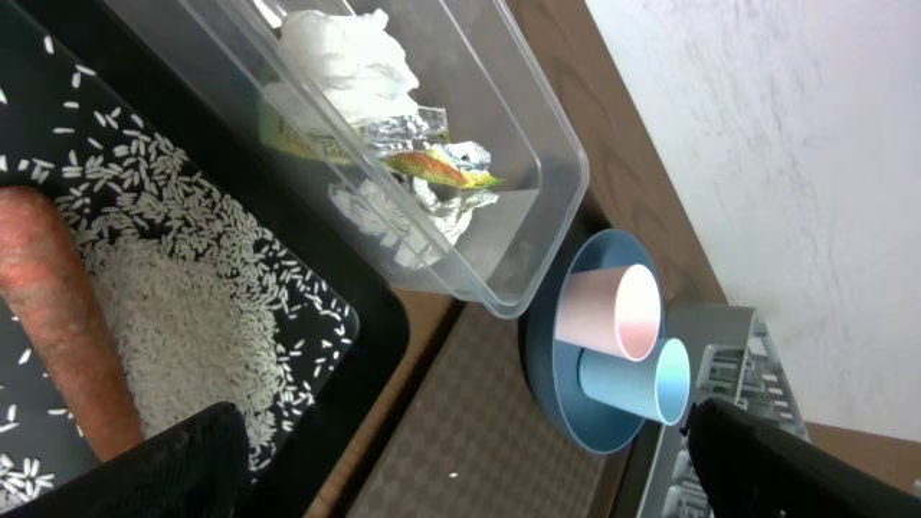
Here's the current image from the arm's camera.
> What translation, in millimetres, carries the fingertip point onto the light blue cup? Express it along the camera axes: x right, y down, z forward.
(154, 75, 301)
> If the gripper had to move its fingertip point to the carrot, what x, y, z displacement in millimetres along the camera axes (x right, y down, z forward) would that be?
(-156, -24, 79)
